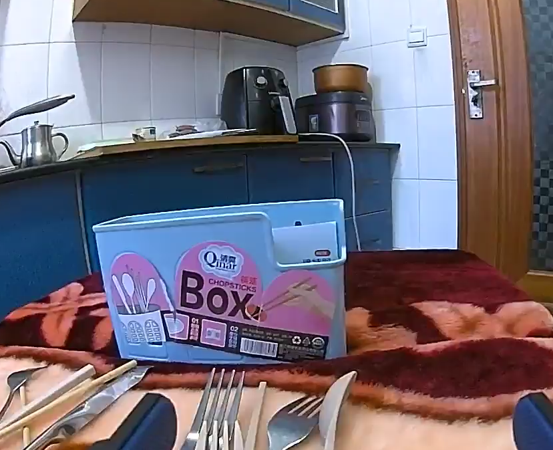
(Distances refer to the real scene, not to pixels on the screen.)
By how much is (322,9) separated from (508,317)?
5.291 feet

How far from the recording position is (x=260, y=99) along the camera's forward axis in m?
1.362

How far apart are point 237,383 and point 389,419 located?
10.1 cm

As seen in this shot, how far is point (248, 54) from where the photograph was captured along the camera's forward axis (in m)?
1.710

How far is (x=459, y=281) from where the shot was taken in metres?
0.409

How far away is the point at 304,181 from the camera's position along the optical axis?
1273 millimetres

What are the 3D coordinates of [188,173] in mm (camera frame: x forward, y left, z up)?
(976, 216, 126)

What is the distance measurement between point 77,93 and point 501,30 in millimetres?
1448

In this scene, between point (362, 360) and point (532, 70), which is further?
point (532, 70)

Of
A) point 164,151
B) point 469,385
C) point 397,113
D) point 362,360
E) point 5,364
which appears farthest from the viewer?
point 397,113

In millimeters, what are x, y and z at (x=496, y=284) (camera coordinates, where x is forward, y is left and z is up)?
(385, -231, -59)

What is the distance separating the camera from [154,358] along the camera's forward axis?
299 millimetres

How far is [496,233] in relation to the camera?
4.277 feet

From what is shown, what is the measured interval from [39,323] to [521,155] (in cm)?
140.8

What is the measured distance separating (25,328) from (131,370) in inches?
7.92

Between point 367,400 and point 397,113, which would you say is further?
point 397,113

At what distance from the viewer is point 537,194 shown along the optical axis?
119.8 centimetres

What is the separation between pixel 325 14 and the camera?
1585 mm

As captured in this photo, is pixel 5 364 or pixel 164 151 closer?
pixel 5 364

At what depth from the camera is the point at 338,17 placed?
1.648m

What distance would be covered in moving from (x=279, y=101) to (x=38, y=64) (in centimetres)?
84.0

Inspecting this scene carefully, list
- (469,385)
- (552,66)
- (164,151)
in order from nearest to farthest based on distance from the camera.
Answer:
1. (469,385)
2. (164,151)
3. (552,66)

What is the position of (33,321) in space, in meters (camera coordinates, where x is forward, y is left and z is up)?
(0.394, 0.278, -0.096)
